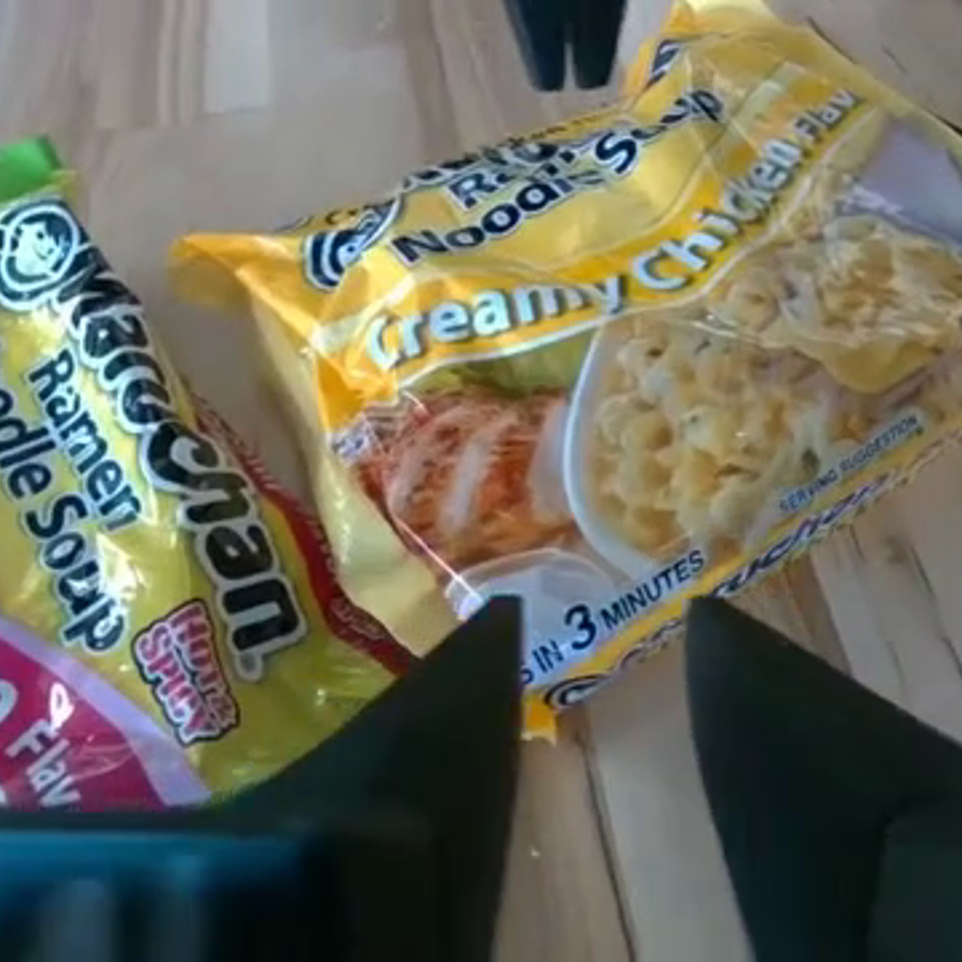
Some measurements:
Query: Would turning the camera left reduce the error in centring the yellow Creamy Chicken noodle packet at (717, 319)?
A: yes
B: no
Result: B
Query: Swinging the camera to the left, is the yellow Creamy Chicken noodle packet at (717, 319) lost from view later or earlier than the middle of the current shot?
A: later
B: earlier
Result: B
